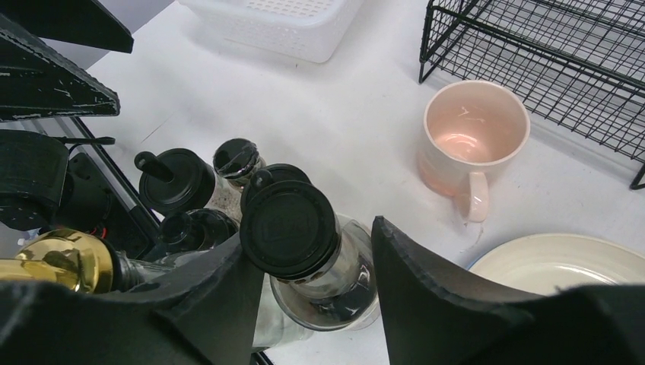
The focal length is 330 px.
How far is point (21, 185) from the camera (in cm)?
29.3
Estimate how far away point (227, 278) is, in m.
0.09
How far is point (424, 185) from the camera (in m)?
0.36
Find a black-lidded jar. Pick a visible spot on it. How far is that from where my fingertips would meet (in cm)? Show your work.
Where the fingertips would meet: at (320, 224), depth ~ 14.9 cm
Black-lidded jar: at (182, 186), depth ~ 28.2 cm
Forward = object depth - fingertip depth = 28.2 - 14.9 = 13.3 cm
Right of the fingertips ~ -12.0 cm
Down from the fingertips ~ -1.7 cm
Total distance = sqrt(forward**2 + right**2 + down**2) = sqrt(13.3**2 + (-12.0)**2 + (-1.7)**2) = 18.0 cm
